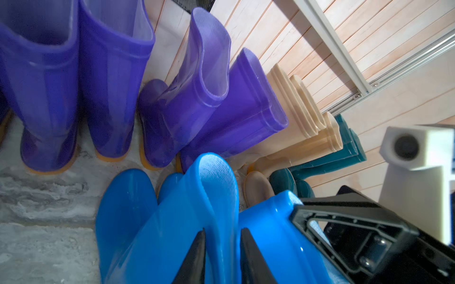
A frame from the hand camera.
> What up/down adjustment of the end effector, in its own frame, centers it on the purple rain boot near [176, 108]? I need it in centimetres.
3.5 centimetres up
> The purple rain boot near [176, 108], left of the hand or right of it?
left
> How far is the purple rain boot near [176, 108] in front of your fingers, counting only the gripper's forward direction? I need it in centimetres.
13.7 centimetres
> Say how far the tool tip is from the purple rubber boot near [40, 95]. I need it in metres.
0.149 metres
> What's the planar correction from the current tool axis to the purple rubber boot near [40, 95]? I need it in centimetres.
12.3 centimetres to the left, 6.8 centimetres up
